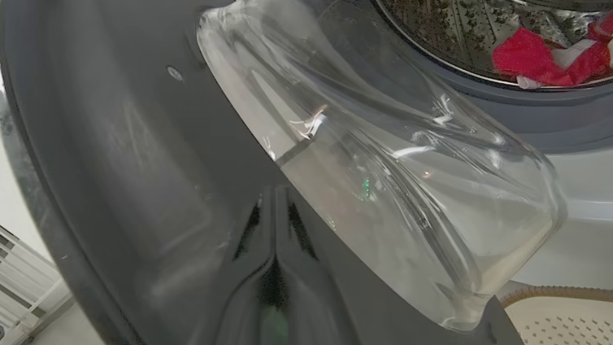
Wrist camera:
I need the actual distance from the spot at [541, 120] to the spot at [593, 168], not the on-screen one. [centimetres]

6.7 cm.

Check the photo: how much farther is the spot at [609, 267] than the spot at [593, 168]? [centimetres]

7.4 cm.

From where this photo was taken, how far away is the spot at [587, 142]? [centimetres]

35.6 cm.

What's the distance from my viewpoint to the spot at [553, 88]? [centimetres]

40.5 cm.

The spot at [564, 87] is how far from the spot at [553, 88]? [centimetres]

1.0 cm.

